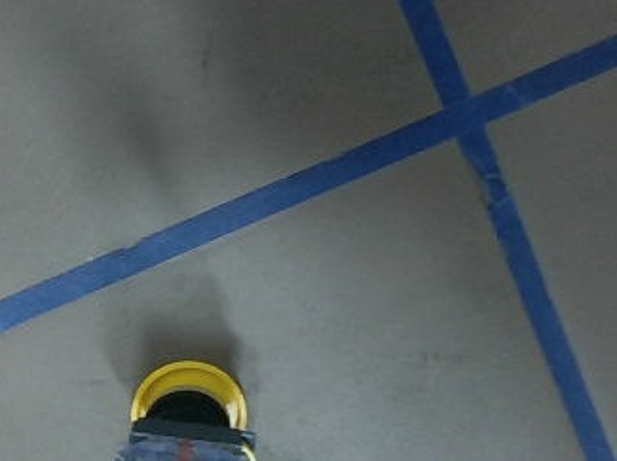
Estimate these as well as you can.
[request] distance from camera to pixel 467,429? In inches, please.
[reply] Approx. 12.3 in
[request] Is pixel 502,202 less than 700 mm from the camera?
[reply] Yep
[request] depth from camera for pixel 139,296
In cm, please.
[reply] Approx. 29.3 cm
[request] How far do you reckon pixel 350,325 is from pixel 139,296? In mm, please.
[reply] Approx. 72 mm
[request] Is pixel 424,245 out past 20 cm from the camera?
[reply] Yep
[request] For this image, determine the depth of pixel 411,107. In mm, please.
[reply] Approx. 287 mm
